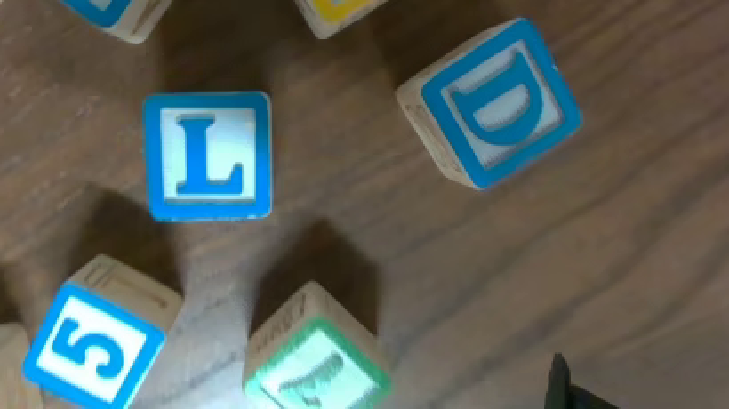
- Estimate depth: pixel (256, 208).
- around 0.141 m
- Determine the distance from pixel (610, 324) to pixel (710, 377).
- around 0.040 m
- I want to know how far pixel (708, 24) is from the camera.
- around 0.185 m
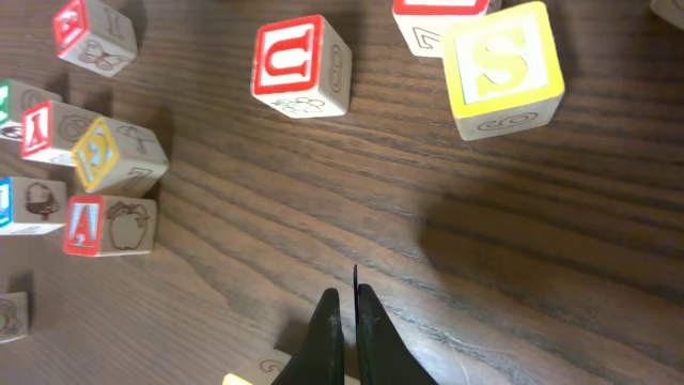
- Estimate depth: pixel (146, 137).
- around 0.195 m
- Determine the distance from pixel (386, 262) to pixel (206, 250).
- around 0.095 m
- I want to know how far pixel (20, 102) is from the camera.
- around 0.225 m
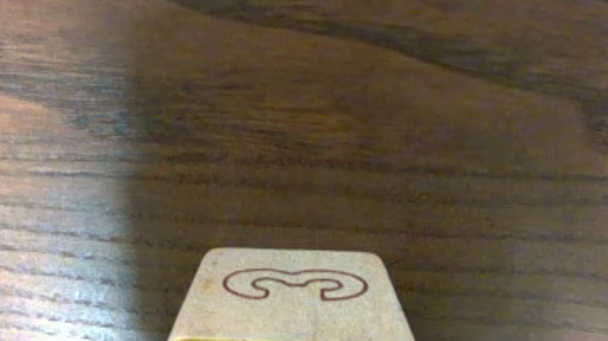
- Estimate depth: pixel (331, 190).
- around 0.088 m
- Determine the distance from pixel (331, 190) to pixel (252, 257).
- around 0.017 m
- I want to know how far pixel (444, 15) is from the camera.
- around 0.083 m
